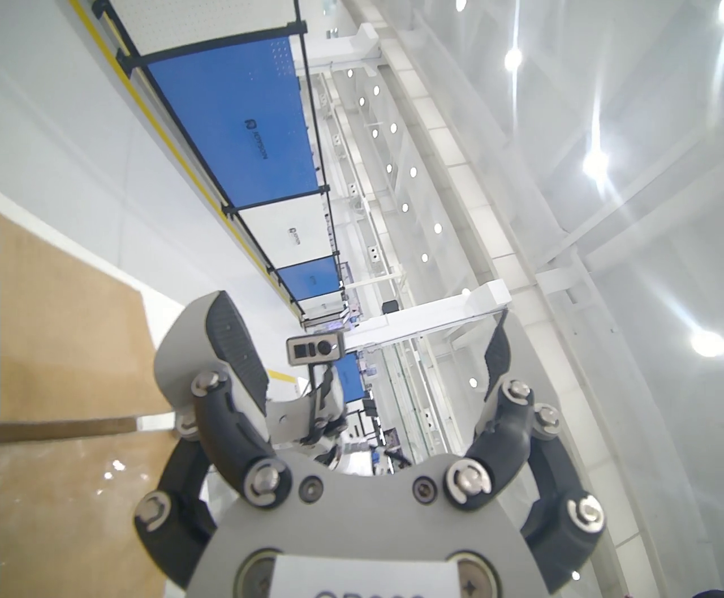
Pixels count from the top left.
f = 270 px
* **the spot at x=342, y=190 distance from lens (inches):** 266
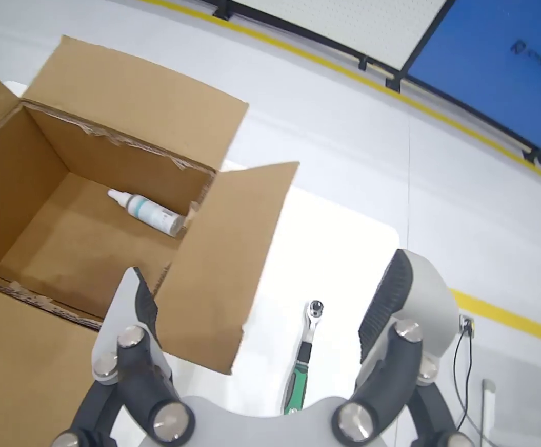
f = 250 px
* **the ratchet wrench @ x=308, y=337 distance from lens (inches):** 16
